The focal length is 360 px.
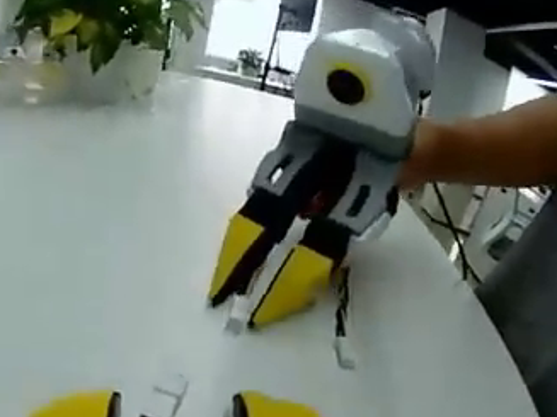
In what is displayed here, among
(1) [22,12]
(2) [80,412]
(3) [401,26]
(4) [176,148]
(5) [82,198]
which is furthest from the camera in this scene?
(1) [22,12]

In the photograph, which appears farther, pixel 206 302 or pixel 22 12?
pixel 22 12

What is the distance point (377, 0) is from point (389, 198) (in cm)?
609.0

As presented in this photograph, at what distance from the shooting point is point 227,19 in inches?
196.76

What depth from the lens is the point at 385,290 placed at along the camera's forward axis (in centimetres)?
25.7

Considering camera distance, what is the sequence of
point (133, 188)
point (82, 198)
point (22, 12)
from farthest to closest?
point (22, 12) → point (133, 188) → point (82, 198)

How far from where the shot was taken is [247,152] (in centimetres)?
50.3

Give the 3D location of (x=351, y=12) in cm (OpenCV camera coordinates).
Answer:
(135.9, -308.2, 510.2)

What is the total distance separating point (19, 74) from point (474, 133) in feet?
2.13

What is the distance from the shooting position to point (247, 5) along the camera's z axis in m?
4.96

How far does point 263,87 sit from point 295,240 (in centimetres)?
282.6

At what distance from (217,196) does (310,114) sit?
0.433 ft

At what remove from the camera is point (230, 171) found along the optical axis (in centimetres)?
40.3

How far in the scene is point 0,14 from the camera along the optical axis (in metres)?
4.24

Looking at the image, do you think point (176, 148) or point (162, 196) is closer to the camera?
point (162, 196)

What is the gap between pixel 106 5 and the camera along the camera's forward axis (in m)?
0.49

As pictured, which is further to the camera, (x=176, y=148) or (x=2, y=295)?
(x=176, y=148)

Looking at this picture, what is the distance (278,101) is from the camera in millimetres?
1449

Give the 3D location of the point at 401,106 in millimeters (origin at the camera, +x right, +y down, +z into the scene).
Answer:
(72, -57, 191)

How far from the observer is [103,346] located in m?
0.13

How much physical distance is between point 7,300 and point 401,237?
1.172ft

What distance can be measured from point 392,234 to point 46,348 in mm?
337

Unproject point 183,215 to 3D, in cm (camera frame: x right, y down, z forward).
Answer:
(-7.2, 0.5, 26.7)
